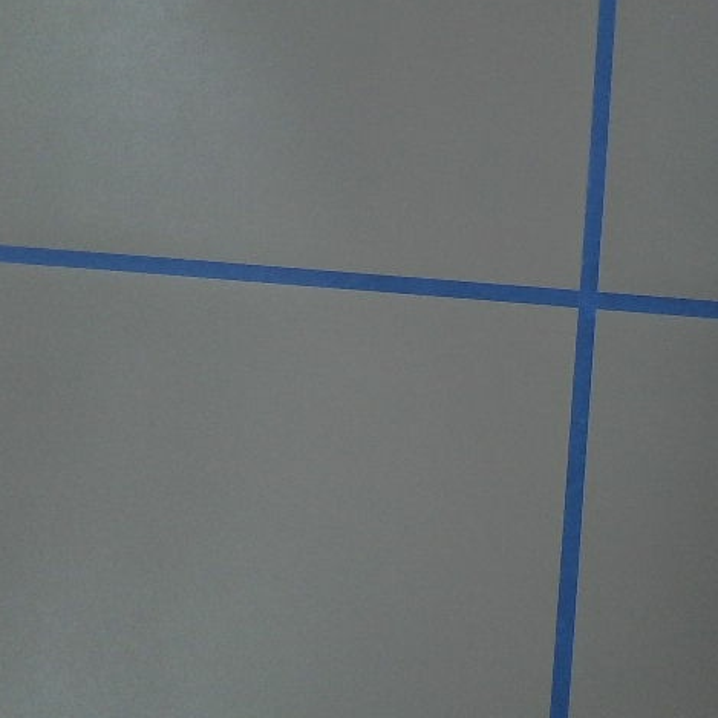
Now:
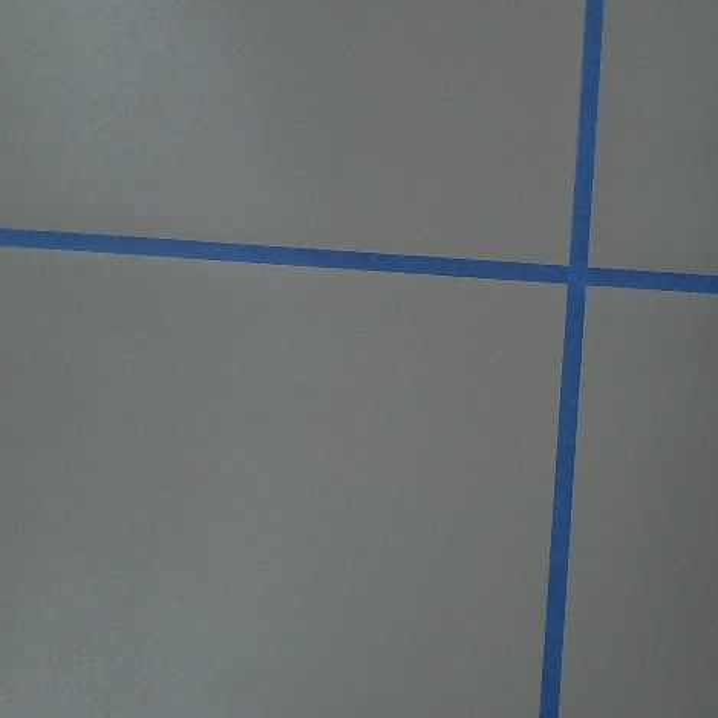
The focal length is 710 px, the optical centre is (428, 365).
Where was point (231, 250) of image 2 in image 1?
[257, 271]
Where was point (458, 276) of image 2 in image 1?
[473, 298]
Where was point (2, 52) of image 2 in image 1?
[41, 81]
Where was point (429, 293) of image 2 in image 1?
[445, 314]
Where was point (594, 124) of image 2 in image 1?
[605, 156]
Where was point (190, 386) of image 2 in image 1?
[215, 401]
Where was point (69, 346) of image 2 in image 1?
[99, 361]
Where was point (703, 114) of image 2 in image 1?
[708, 147]
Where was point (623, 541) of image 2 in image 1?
[630, 555]
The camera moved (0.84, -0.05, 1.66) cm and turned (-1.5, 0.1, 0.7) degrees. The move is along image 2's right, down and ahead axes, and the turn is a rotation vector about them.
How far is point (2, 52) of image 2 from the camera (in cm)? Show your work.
Same point in image 1: (41, 81)
Lens distortion: small
Corrected for the turn = (41, 81) rotated by (1.5, -0.1, -0.7) degrees = (32, 64)
Disparity in x = 32 - 2 = 30 px
Pixels from centre = 32 - 428 = -396 px
Depth = (focal length * move right - pixels from centre * move ahead) / disparity = (710 * 0.84 - (-396) * 1.66) / 30 = (596.4 - (-657.36)) / 30 = 1253.76 / 30 = 41.8 cm
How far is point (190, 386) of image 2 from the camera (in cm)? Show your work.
Same point in image 1: (215, 401)
Lens distortion: small
Corrected for the turn = (215, 401) rotated by (1.5, -0.1, -0.7) degrees = (214, 385)
Disparity in x = 214 - 190 = 24 px
Pixels from centre = 214 - 428 = -214 px
Depth = (focal length * move right - pixels from centre * move ahead) / disparity = (710 * 0.84 - (-214) * 1.66) / 24 = (596.4 - (-355.24)) / 24 = 951.64 / 24 = 39.7 cm
